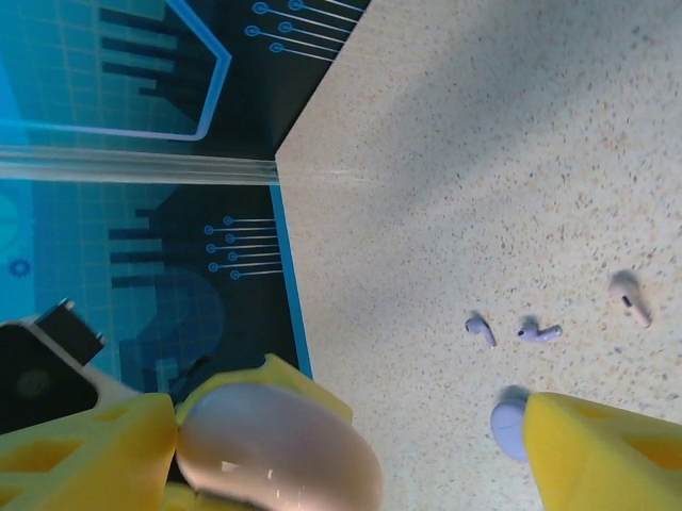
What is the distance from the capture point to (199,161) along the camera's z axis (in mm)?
799

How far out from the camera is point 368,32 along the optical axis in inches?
20.56

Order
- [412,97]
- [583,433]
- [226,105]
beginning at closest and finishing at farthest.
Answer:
[583,433] < [412,97] < [226,105]

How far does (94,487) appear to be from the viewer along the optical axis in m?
0.066

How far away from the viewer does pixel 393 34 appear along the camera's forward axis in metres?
0.477

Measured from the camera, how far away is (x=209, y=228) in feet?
2.637

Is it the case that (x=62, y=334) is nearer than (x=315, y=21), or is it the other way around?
(x=62, y=334)

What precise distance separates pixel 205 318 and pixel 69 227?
0.890 feet

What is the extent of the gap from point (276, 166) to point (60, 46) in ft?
1.382

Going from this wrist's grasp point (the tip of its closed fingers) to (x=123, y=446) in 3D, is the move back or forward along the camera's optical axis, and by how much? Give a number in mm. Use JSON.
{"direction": "back", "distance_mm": 19}

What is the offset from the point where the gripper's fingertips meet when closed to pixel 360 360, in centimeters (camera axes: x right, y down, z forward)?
(2.4, 10.5, 48.7)

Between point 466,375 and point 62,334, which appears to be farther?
point 466,375

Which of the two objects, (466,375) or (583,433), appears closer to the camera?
(583,433)

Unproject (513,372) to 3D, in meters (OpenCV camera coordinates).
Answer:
(0.146, 0.097, 0.357)

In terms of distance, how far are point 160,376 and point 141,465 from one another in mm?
686

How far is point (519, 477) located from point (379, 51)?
0.475 m

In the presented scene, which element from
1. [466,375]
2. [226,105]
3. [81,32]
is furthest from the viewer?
[226,105]

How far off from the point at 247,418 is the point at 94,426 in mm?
28

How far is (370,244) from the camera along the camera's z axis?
21.36 inches

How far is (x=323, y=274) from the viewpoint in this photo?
0.668 meters

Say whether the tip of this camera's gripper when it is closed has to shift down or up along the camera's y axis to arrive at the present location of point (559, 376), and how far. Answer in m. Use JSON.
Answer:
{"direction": "down", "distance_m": 0.055}

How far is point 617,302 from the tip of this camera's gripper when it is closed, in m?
0.261

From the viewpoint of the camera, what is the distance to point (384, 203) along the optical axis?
1.677 ft

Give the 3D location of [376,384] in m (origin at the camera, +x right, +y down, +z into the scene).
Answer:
(0.045, 0.164, 0.547)

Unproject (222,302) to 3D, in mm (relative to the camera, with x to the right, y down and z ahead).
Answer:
(-223, 80, 774)

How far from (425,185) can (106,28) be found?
1.384 feet

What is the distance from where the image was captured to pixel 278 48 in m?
0.567
